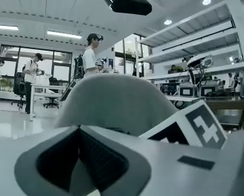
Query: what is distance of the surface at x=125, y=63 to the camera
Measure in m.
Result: approximately 6.763 m
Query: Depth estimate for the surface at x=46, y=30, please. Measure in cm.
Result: approximately 291.4 cm
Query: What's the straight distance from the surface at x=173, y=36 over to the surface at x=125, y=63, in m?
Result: approximately 4.618 m
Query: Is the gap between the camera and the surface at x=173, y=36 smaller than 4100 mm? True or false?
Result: true
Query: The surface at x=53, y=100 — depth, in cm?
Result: approximately 379.1 cm
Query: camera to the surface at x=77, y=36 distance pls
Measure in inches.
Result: approximately 127.4 in
